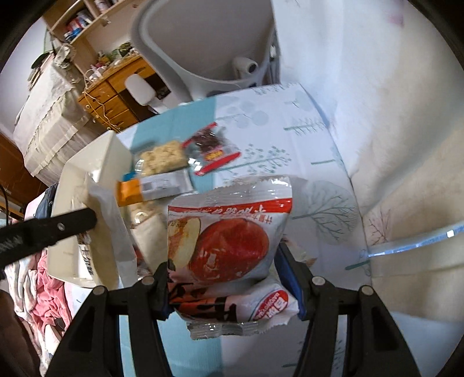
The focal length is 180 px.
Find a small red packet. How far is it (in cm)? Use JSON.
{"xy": [208, 151], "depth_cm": 29.8}
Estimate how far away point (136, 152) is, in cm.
36.9
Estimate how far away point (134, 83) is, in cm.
46.3
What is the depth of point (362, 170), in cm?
17.8
